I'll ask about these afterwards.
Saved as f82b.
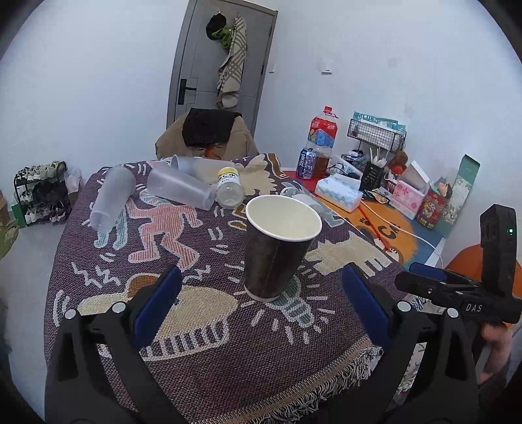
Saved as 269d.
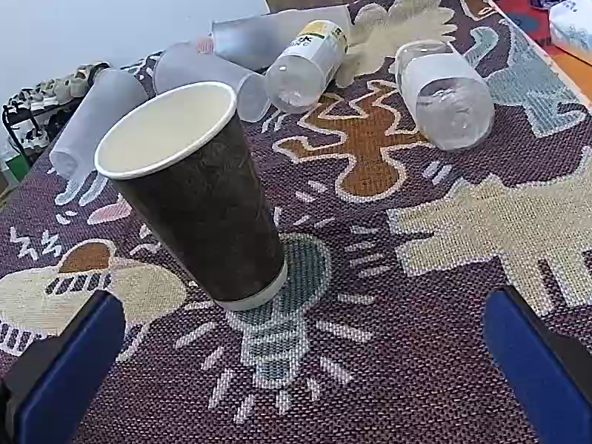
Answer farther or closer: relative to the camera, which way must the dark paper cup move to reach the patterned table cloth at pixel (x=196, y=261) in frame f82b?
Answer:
farther
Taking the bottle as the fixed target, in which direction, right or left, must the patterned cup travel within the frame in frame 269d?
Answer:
right
